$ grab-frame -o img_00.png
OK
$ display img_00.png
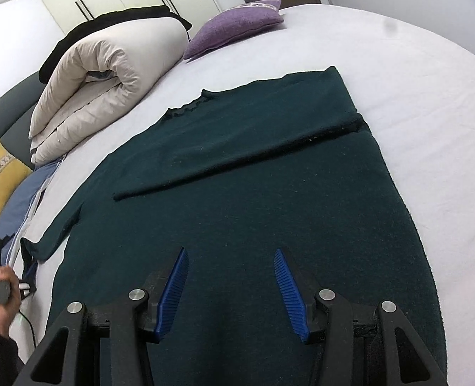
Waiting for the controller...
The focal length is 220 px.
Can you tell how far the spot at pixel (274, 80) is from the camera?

31 cm.

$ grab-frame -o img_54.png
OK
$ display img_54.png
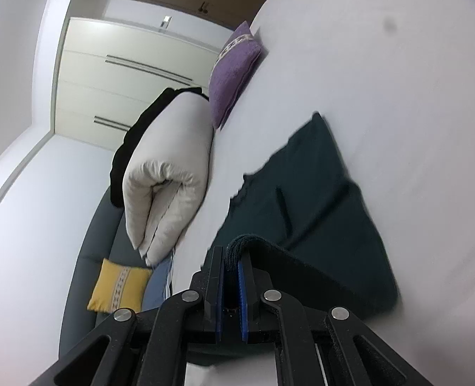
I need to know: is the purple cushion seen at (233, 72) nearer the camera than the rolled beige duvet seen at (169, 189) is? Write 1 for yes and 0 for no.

1

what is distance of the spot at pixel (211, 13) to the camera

191 cm.

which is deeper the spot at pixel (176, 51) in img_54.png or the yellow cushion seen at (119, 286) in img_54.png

The spot at pixel (176, 51) in img_54.png.

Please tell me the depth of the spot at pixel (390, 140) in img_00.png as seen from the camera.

17 cm.

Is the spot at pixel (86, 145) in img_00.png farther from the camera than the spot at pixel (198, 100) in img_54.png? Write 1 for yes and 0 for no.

0

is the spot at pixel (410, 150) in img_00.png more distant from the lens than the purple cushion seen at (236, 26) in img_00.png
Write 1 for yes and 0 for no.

0

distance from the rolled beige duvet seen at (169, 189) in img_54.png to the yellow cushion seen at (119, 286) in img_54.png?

82 cm.

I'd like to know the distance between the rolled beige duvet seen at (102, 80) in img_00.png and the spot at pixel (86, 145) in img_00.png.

25 cm.

